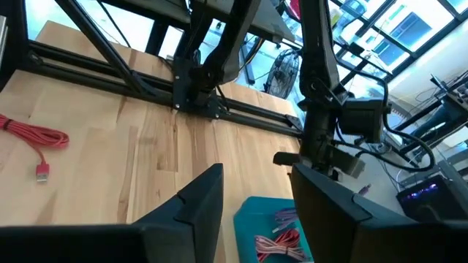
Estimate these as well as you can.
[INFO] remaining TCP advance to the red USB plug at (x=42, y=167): 0.23 meters
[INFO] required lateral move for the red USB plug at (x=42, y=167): left
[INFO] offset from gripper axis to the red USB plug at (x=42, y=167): left by 0.32 meters and down by 0.12 meters
